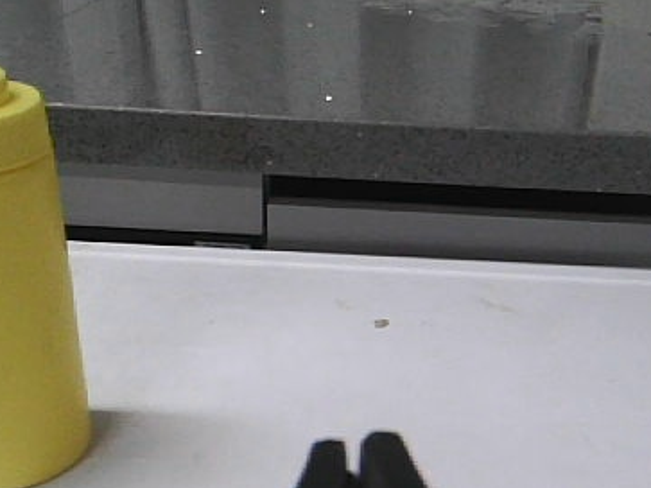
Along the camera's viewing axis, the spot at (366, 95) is 61.7 cm out.
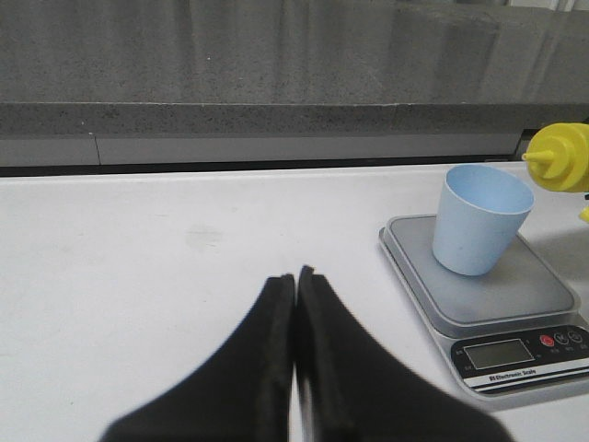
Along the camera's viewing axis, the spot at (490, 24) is 99.6 cm out.
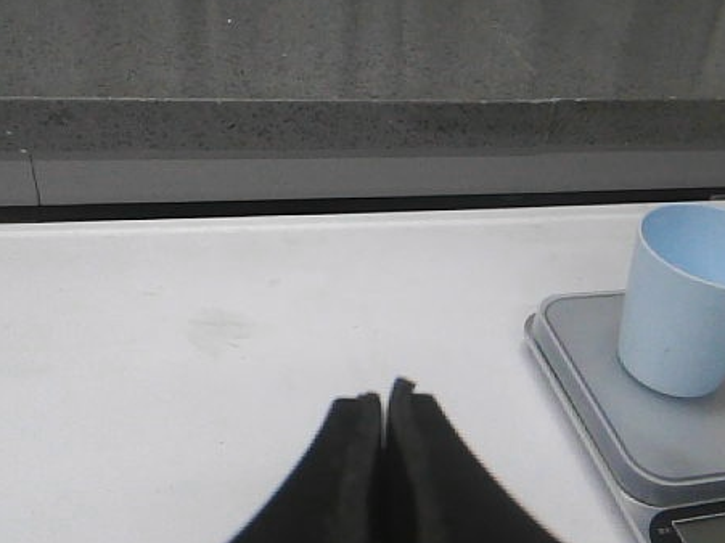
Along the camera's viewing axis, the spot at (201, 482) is 39.9 cm out.
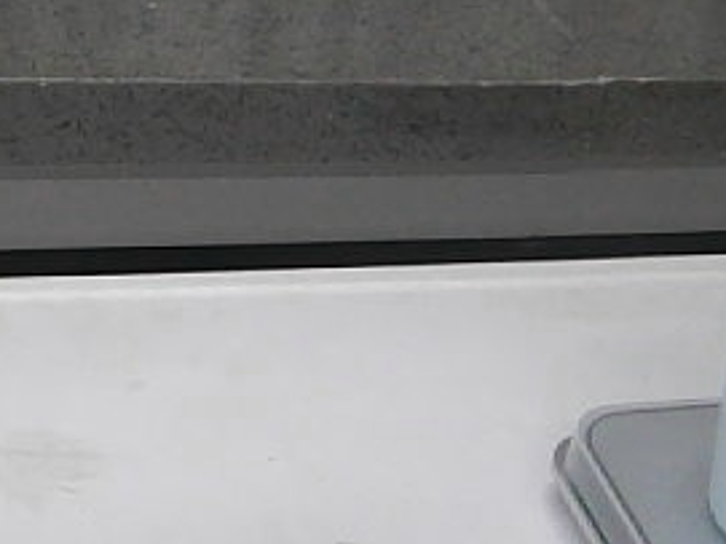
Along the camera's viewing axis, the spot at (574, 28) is 64.4 cm out.
